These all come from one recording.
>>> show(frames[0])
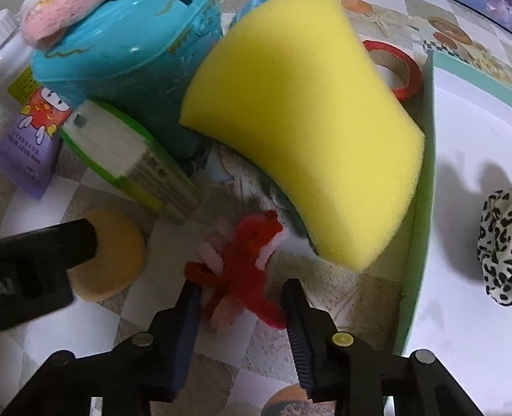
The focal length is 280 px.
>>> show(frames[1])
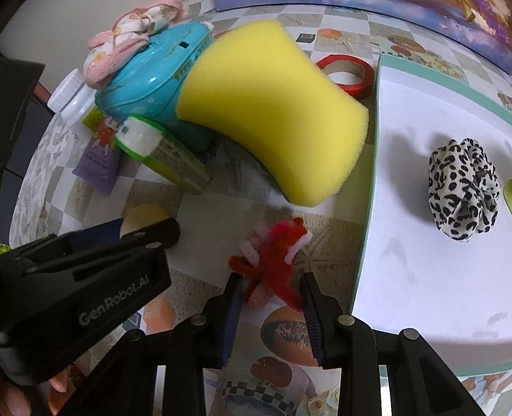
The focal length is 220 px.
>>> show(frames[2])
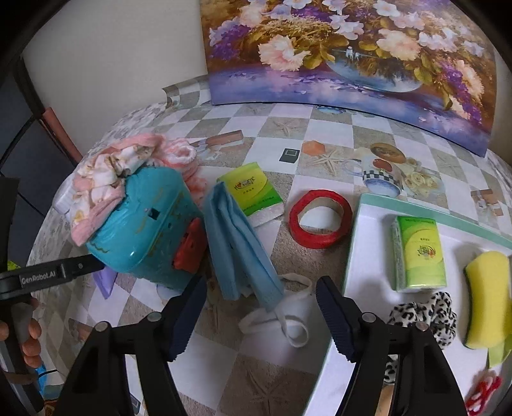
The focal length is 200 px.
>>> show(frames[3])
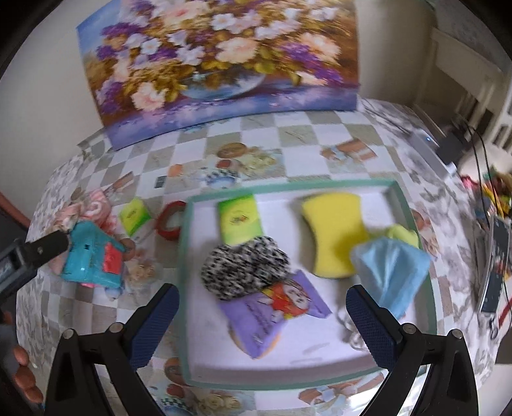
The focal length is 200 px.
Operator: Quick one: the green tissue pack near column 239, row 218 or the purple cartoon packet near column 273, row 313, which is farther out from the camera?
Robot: green tissue pack
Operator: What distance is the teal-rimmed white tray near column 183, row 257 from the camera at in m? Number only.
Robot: 0.220
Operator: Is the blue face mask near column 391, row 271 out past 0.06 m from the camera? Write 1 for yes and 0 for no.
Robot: 1
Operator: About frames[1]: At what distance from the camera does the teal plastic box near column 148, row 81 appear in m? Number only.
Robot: 0.096
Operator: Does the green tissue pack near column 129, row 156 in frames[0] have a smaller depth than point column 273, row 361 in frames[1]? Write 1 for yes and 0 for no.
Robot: 1
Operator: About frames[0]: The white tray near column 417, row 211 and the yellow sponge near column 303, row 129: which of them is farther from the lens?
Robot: white tray
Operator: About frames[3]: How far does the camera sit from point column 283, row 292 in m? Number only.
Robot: 0.178
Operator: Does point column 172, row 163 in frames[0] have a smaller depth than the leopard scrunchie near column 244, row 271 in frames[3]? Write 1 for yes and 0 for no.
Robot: 1
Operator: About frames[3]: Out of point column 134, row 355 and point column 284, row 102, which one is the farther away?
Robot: point column 284, row 102
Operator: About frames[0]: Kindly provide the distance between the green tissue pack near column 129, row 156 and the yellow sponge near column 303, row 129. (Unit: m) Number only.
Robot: 0.056
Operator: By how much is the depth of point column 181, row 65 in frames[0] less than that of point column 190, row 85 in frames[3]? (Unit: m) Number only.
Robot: 0.236
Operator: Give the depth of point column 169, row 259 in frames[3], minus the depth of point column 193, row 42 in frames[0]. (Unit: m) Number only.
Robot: 0.149
